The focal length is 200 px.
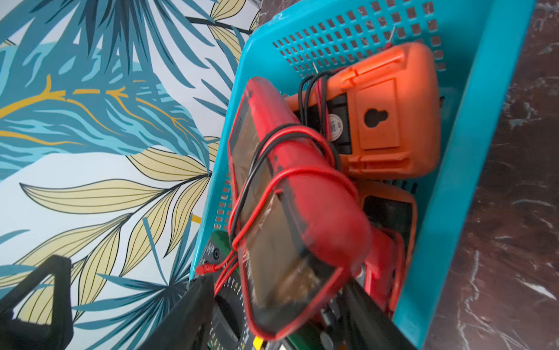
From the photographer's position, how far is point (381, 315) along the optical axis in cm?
7.1

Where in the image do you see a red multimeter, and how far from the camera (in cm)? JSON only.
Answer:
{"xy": [297, 195], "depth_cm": 8.8}

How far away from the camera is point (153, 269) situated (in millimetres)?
503

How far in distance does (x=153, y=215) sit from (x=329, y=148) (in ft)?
1.657

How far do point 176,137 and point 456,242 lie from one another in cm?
52.1

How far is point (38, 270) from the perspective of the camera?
0.169 m

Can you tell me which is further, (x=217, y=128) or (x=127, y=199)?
(x=217, y=128)

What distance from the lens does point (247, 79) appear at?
0.907 feet

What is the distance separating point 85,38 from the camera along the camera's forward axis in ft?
1.170

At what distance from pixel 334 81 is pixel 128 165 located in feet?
1.515

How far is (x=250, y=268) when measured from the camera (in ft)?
0.376

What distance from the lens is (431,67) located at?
12.5 cm

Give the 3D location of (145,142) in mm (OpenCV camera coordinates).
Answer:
(-298, -68, 444)

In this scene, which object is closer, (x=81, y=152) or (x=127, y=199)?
(x=81, y=152)

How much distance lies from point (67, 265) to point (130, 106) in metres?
0.341

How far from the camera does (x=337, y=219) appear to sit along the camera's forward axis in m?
0.076

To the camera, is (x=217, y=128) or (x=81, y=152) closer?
(x=81, y=152)

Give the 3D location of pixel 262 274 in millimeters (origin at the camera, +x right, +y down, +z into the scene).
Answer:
(-9, 46, 103)
